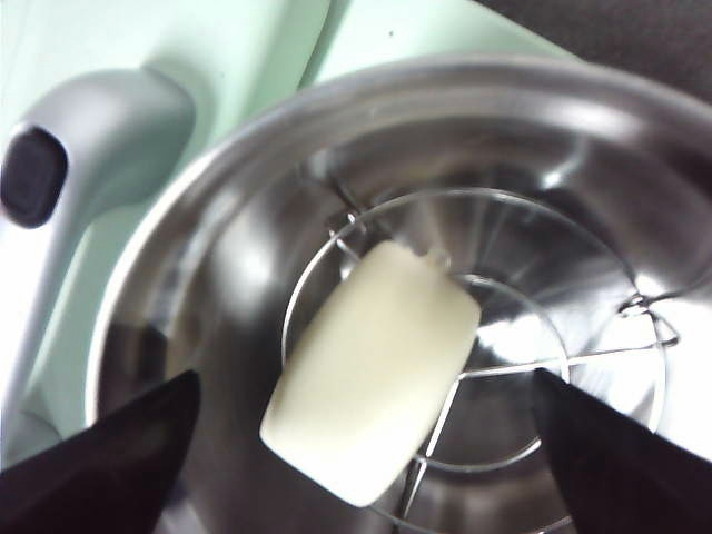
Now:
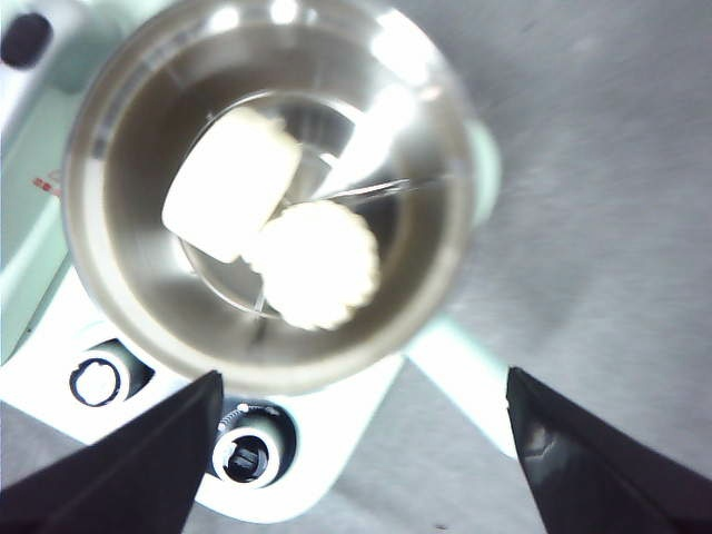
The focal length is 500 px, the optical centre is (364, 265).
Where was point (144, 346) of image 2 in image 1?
out of view
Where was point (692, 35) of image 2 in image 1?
out of view
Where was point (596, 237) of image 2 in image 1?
out of view
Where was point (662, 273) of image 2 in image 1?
out of view
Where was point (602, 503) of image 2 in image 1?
on the gripper
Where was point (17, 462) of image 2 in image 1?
out of view
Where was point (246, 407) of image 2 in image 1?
out of view
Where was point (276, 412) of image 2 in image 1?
out of view
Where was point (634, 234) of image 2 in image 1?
out of view
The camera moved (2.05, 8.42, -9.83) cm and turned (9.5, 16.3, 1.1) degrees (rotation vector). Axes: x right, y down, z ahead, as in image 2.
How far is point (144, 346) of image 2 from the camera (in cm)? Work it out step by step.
Match in image 1: out of view, so can't triangulate
Depth by eye ≈ 18.9 cm
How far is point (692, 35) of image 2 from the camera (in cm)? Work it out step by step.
Match in image 1: out of view, so can't triangulate
Depth by eye ≈ 33.2 cm
